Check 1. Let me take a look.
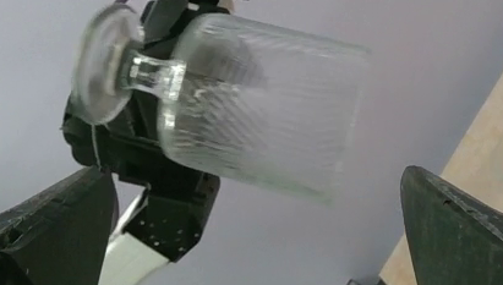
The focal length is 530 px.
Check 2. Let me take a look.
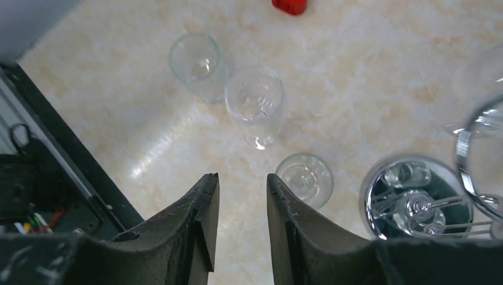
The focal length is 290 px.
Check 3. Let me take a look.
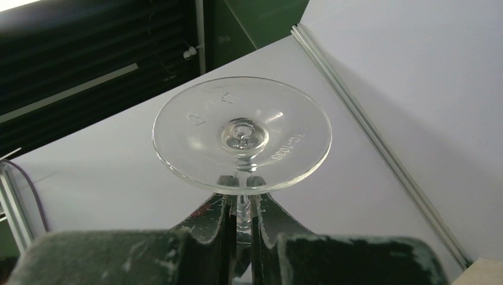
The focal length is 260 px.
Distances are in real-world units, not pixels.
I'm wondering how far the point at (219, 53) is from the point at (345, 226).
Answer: approximately 1844 millimeters
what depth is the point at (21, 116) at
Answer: approximately 1939 millimeters
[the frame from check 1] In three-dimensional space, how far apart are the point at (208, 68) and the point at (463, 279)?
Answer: approximately 141 millimeters
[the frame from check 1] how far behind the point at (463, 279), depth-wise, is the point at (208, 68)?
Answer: approximately 115 millimeters
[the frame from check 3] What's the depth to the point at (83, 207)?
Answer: approximately 692 millimeters
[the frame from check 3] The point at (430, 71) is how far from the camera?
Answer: approximately 608 millimeters
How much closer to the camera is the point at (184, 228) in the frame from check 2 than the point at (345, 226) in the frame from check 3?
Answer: 696 millimeters
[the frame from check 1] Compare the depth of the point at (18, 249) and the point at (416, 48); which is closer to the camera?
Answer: the point at (18, 249)
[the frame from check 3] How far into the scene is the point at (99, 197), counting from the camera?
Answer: approximately 705 millimeters
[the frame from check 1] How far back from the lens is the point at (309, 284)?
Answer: approximately 909 millimeters
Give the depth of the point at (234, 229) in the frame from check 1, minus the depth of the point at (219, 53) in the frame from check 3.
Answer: -1326 millimeters
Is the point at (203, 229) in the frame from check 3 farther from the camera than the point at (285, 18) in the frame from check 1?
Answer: no
